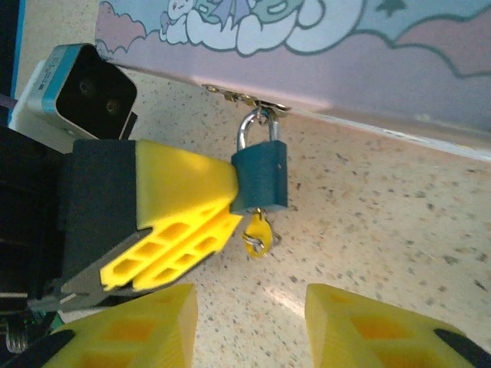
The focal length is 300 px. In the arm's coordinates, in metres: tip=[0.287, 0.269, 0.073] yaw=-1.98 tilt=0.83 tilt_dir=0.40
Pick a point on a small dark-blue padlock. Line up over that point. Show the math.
Small dark-blue padlock: pixel (259, 164)
Spot straight below the gripper: (334, 267)
Error right in the picture ≈ -0.005 m
Error up in the picture ≈ 0.044 m
Picture right, in the arm's axes = (cos(yaw), sin(yaw)) = (cos(-1.98), sin(-1.98)) = (-0.398, -0.917)
Picture up, in the arm's axes = (-sin(yaw), cos(yaw)) = (0.917, -0.398)
Move = error right × picture right + error up × picture up = -0.005 × (-0.398, -0.917) + 0.044 × (0.917, -0.398) = (0.042, -0.013) m
Goal = tip + move = (0.287, 0.269) + (0.042, -0.013) = (0.329, 0.256) m
Length of the move = √(0.042² + (-0.013)²) = 0.044 m
Lined up to begin with (within 0.02 m)? 0.044 ≥ 0.02, so no
